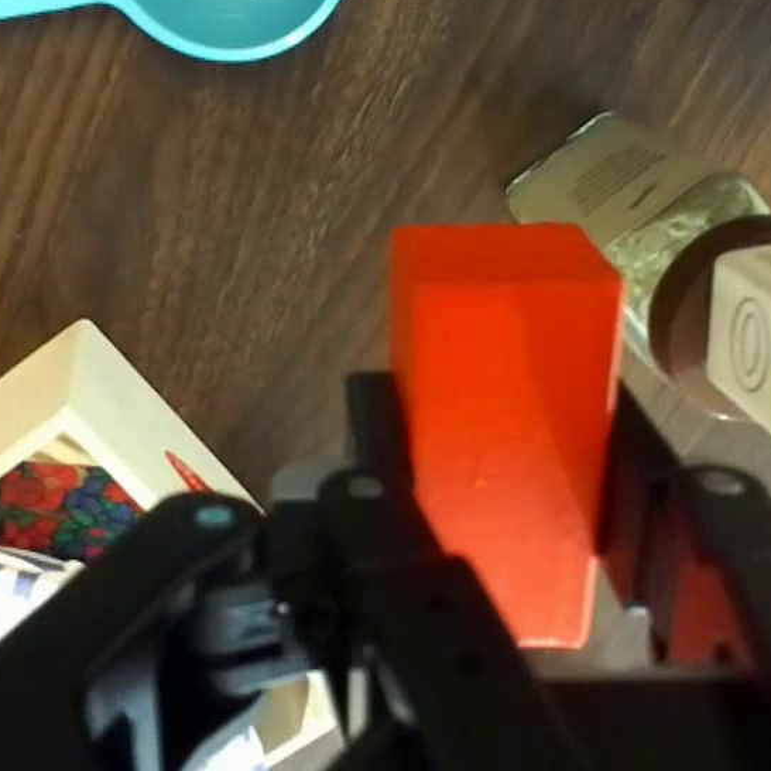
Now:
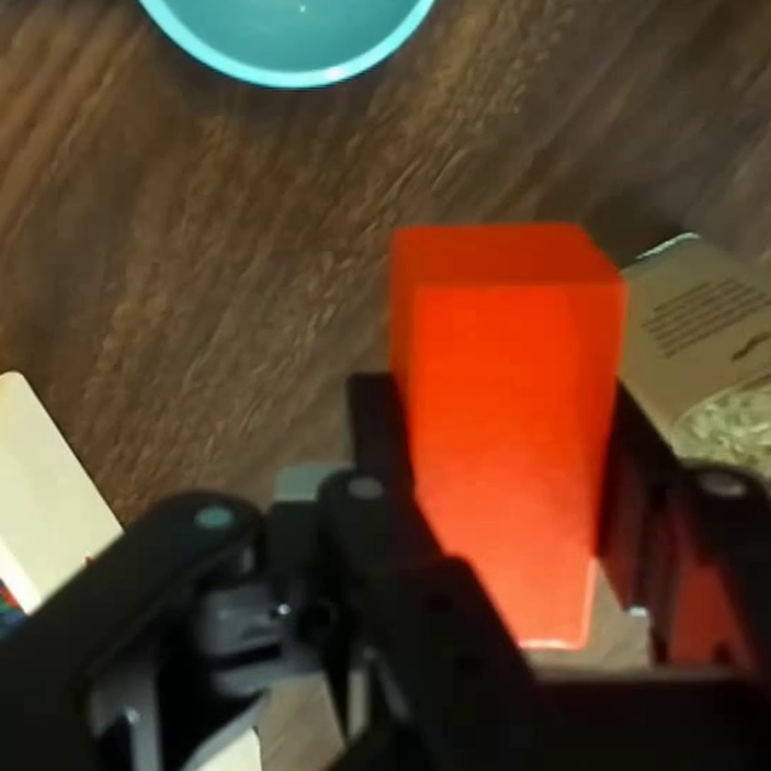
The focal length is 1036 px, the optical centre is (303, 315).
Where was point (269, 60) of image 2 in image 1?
[235, 40]
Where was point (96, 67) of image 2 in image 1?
[103, 67]
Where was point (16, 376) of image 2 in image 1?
[85, 322]
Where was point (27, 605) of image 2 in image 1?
[127, 485]
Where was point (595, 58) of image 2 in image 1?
out of view
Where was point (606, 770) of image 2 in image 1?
on the gripper
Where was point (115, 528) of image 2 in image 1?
[185, 429]
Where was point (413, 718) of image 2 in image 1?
on the gripper
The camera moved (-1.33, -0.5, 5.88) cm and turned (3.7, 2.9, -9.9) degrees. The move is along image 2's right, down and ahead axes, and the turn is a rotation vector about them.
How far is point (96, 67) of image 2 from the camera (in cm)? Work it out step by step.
Match in image 1: (103, 67)
Lens distortion: small
With the camera's turn undone = (103, 67) rotated by (-3.7, -2.9, 9.9) degrees = (91, 99)
Parallax in y = 99 − 67 = 32 px
Pixels from centre = 99 − 315 = -216 px
Depth = (focal length × move down − pixels from centre × move ahead) / parallax = (1036 × (-0.5) − (-216) × 5.88) / 32 = (-518 − (-1270.08)) / 32 = 752.08 / 32 = 23.5 cm
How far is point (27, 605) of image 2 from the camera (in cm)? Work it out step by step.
Match in image 1: (127, 485)
Lens distortion: small
With the camera's turn undone = (127, 485) rotated by (-3.7, -2.9, 9.9) degrees = (37, 518)
Parallax in y = 518 − 605 = -87 px
Pixels from centre = 518 − 315 = 203 px
Depth = (focal length × move down − pixels from centre × move ahead) / parallax = (1036 × (-0.5) − 203 × 5.88) / (-87) = (-518 − 1193.64) / (-87) = -1711.64 / (-87) = 19.7 cm
